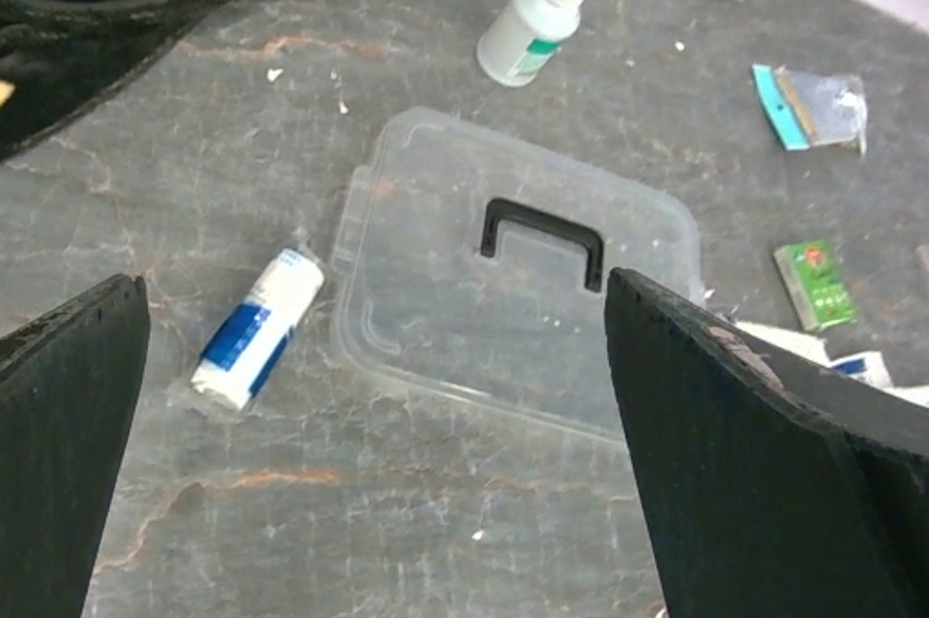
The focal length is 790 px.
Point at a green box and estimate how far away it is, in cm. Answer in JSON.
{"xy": [809, 267], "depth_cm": 53.3}
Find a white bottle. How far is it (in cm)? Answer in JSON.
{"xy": [540, 17], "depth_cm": 48.5}
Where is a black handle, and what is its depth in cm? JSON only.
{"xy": [503, 209], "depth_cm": 47.0}
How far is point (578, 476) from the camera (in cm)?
44.0
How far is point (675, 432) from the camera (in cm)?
11.3
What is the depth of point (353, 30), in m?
0.523
